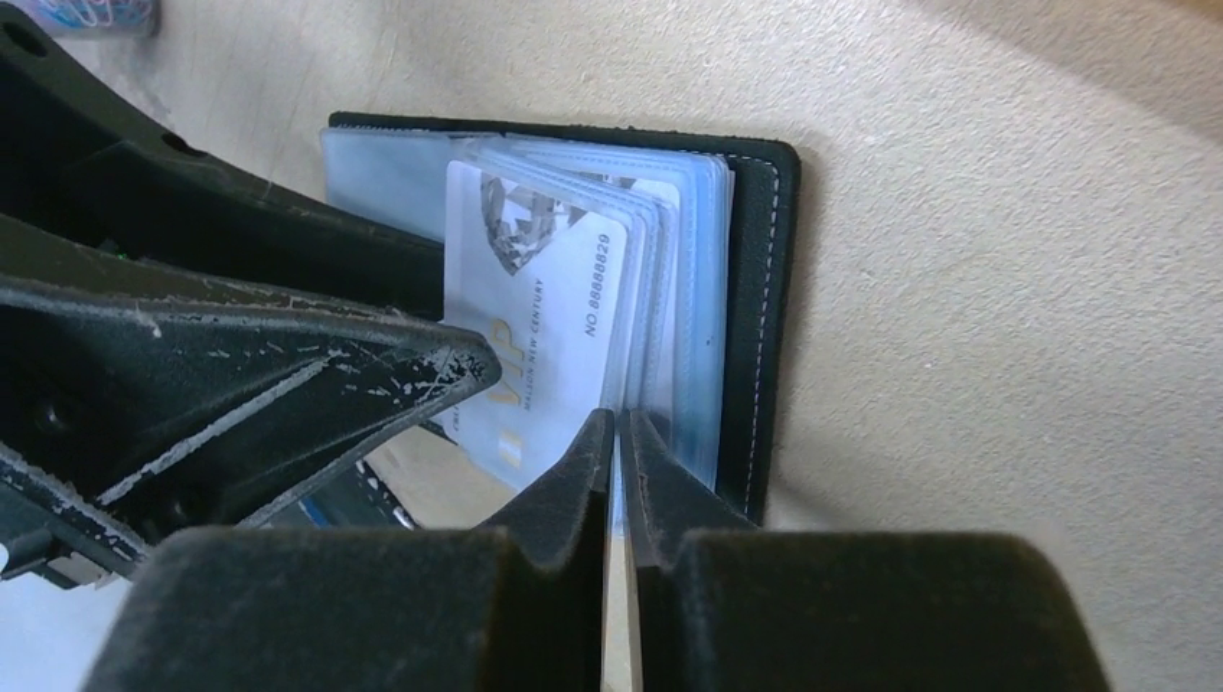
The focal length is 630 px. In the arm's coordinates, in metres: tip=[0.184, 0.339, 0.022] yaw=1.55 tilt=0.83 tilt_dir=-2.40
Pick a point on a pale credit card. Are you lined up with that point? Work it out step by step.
Pale credit card: pixel (532, 248)
Spot straight below the gripper: (649, 402)
Offset right in the image ≈ -0.021 m
Offset up in the image ≈ 0.040 m
Image right, in the arm's axes = (cos(yaw), sin(yaw)) = (cos(1.55), sin(1.55)) = (0.021, 1.000)
Image up, in the arm's axes = (-sin(yaw), cos(yaw)) = (-1.000, 0.021)
Move = offset right · image right + offset up · image up = -0.021 · (0.021, 1.000) + 0.040 · (-1.000, 0.021) = (-0.040, -0.020) m
New position = tip + move = (0.184, 0.339) + (-0.040, -0.020) = (0.144, 0.319) m
Length of the move = √((-0.040)² + (-0.020)²) = 0.045 m
Lined up (within 0.02 m)? 0.045 ≥ 0.02, so no
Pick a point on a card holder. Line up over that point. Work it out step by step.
Card holder: pixel (762, 159)
Spot straight below the gripper: (649, 402)
Offset right in the image ≈ 0.031 m
Offset up in the image ≈ 0.060 m
Image right, in the arm's axes = (cos(yaw), sin(yaw)) = (cos(1.55), sin(1.55)) = (0.021, 1.000)
Image up, in the arm's axes = (-sin(yaw), cos(yaw)) = (-1.000, 0.021)
Move = offset right · image right + offset up · image up = 0.031 · (0.021, 1.000) + 0.060 · (-1.000, 0.021) = (-0.059, 0.032) m
New position = tip + move = (0.184, 0.339) + (-0.059, 0.032) = (0.125, 0.371) m
Length of the move = √((-0.059)² + 0.032²) = 0.067 m
Lined up to begin with (within 0.02 m)? 0.067 ≥ 0.02, so no
